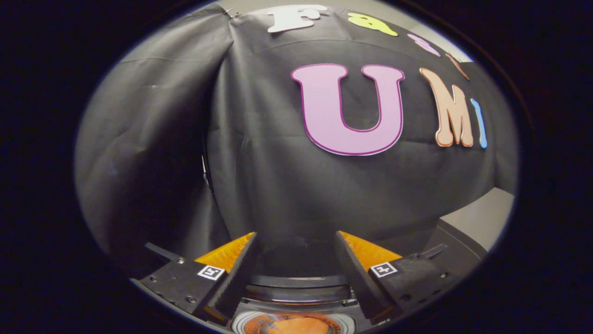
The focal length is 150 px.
From this vantage point, how far off is point column 285, row 151? A rough figure will do.
Maybe 325 millimetres.
Estimate the distance between the camera and point column 234, row 147. A rough figure will do.
Depth: 319 millimetres.
Is point column 280, row 85 more than 600 millimetres from where the picture was taken?
No.
Where along the depth axis is point column 388, row 158, counting from the camera? A rough figure will do.
Its depth is about 302 millimetres.
I want to know how far point column 388, row 158 is from point column 231, row 132. A rough figure will do.
364 millimetres
